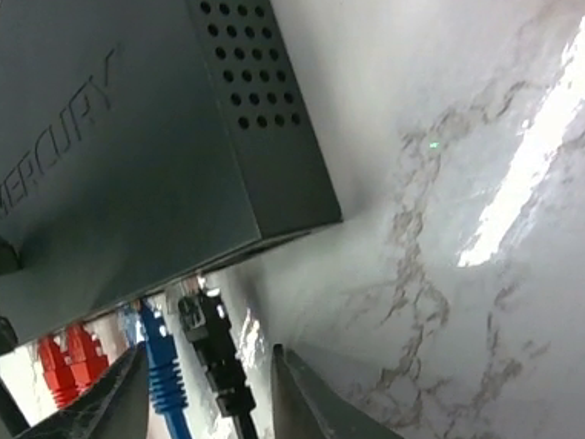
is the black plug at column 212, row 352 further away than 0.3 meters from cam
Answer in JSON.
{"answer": false}
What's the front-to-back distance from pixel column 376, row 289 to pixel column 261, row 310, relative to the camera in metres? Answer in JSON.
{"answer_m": 0.025}
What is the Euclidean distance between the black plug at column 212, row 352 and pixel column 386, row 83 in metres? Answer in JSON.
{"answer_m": 0.075}
